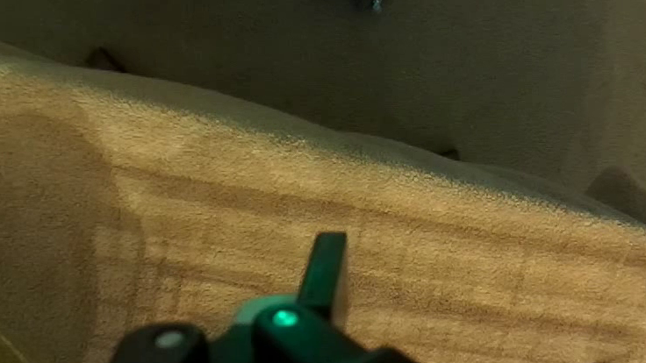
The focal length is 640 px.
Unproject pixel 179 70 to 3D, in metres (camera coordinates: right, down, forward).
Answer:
(-0.247, -0.194, 1.166)

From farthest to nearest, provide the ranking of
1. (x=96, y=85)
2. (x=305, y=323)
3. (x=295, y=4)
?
(x=295, y=4) → (x=96, y=85) → (x=305, y=323)

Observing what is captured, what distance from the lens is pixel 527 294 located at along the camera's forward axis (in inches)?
23.70

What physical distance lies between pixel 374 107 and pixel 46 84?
2.388 ft

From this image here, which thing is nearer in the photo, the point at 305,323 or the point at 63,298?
the point at 305,323

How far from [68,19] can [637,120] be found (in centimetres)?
105.8

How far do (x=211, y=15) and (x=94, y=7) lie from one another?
0.628 ft

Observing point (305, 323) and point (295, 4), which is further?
point (295, 4)

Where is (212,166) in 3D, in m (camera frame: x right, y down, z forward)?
(-0.091, -0.013, 0.558)

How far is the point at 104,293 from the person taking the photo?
0.579 metres

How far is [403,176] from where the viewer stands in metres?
0.568

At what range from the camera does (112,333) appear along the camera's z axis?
1.928ft

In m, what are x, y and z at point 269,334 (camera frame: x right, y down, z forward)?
(-0.009, 0.026, 0.112)

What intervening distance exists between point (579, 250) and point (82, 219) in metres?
0.447

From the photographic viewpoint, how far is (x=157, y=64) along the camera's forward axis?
1.162m

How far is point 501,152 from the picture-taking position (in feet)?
4.011

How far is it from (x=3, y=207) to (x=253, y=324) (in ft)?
1.658

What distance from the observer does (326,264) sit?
0.454 ft

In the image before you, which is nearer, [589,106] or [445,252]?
[445,252]

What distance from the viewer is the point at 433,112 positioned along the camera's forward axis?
1200 millimetres

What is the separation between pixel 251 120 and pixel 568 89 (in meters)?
0.838

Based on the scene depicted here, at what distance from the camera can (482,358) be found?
61.6cm

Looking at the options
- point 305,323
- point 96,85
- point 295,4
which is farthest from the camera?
point 295,4
